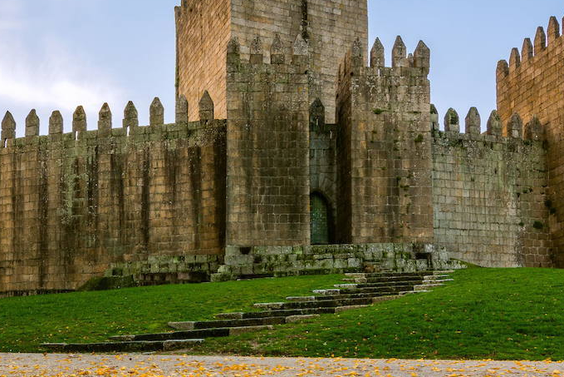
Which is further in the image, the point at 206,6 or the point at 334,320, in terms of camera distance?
the point at 206,6

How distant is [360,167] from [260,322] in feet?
31.4

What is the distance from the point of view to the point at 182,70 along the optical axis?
33270 millimetres

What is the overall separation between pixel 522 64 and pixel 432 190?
27.6 feet

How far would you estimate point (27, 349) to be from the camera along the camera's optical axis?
38.4 feet

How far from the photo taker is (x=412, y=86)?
2257 centimetres

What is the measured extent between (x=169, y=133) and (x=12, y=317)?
9.09 meters

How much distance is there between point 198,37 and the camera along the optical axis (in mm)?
30916

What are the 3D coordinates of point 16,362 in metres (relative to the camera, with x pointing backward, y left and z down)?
(-9.44, 4.18, 2.74)

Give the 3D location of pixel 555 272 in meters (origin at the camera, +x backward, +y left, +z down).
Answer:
(-19.07, -7.54, 2.36)

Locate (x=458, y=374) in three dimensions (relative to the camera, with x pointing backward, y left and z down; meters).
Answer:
(-8.08, -2.10, 2.27)

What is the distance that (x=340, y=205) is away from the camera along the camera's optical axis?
2271 cm

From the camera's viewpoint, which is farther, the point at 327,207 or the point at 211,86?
the point at 211,86

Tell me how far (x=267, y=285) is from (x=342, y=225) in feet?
20.3

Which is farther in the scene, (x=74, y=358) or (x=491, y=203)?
(x=491, y=203)

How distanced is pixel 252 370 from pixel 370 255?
11727 millimetres

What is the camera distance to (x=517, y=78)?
28688mm

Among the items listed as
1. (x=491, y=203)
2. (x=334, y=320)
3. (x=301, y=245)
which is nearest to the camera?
(x=334, y=320)

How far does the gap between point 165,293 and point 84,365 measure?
25.5 feet

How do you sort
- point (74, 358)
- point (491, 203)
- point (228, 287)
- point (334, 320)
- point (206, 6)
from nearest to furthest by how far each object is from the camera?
point (74, 358), point (334, 320), point (228, 287), point (491, 203), point (206, 6)

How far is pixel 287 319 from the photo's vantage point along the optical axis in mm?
13507

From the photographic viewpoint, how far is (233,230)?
20.3 metres

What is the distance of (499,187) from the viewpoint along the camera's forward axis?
2525 cm
